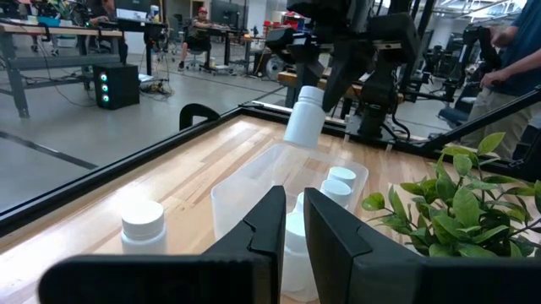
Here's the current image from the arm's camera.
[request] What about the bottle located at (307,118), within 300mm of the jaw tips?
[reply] yep
